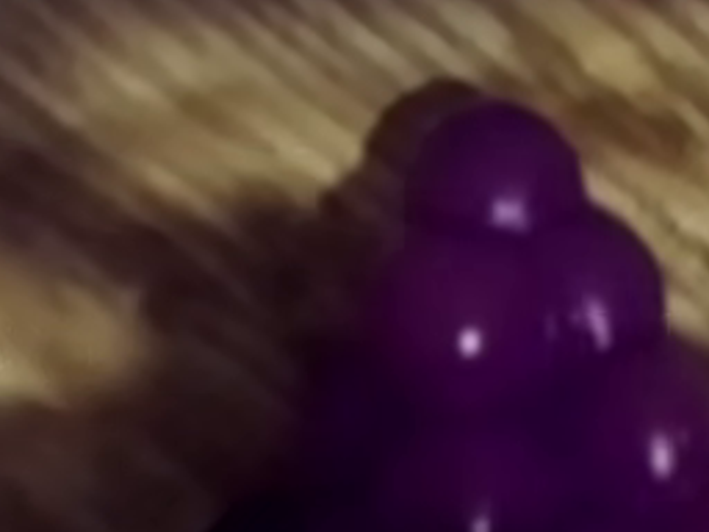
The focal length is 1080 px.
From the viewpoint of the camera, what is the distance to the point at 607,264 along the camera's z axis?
0.356ft

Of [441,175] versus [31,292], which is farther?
[31,292]

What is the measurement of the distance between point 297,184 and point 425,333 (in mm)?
33

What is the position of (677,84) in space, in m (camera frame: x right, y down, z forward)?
(0.040, -0.023, 0.129)

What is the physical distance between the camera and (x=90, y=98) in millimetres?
129

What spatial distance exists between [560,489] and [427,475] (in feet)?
0.044

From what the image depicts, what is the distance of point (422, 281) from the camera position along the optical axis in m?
0.110

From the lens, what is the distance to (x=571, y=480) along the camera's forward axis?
0.335 ft

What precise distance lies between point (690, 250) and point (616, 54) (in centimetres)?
2.9

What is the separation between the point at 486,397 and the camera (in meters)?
0.106

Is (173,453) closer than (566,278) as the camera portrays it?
No

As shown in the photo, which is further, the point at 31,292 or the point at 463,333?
the point at 31,292

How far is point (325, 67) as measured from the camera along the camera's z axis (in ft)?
0.423

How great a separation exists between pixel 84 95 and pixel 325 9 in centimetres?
3.1

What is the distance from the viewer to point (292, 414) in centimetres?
14.1

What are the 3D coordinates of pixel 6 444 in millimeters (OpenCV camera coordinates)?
(-48, 24, 141)

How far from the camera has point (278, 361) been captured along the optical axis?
0.458ft

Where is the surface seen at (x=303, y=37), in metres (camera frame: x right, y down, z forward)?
(-0.007, -0.027, 0.128)

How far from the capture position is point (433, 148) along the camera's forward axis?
115 mm

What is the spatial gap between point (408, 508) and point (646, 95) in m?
0.060

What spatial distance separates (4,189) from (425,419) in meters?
0.062
